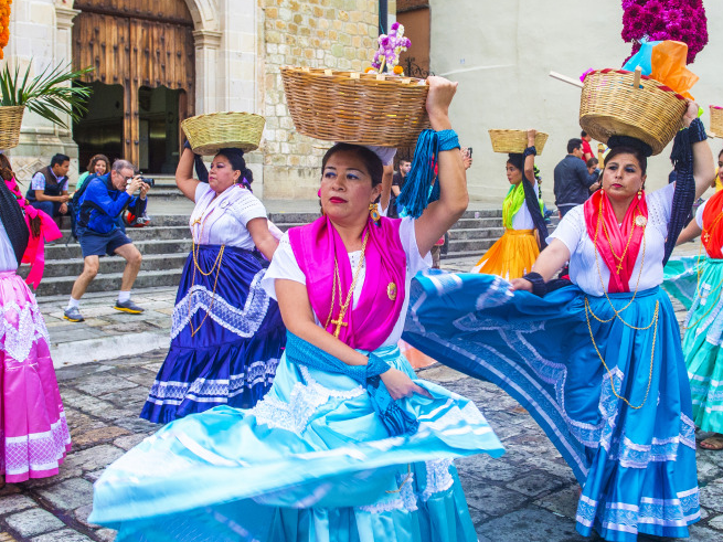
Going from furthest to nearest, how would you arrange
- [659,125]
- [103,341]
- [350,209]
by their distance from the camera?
[103,341]
[659,125]
[350,209]

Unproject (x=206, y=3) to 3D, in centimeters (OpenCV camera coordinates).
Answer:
(-280, -485, 1512)

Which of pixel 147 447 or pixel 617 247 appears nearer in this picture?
pixel 147 447

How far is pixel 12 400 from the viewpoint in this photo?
4.21 metres

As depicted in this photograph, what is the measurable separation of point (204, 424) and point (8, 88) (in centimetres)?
254

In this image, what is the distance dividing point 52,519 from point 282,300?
194 centimetres

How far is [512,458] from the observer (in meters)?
4.72

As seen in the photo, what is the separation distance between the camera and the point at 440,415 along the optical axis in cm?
256

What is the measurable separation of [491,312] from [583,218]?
2.15ft

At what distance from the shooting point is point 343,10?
1708 centimetres

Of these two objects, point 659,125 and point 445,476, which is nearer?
point 445,476

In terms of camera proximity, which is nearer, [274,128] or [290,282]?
[290,282]

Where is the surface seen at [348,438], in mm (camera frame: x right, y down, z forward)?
(-40, 516, 2577)

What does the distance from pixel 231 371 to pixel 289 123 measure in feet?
39.7

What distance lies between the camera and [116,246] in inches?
358

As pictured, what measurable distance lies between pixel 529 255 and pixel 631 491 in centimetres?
537

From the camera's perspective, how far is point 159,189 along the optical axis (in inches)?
614

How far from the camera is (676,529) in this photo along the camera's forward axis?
3558 millimetres

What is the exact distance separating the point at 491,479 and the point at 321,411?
204cm

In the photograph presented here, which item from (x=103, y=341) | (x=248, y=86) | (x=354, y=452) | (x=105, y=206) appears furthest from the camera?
(x=248, y=86)

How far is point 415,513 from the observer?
2.58 metres

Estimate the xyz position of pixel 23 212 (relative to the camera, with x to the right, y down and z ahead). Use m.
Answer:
(-1.76, -0.31, 4.41)

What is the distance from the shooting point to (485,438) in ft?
8.00
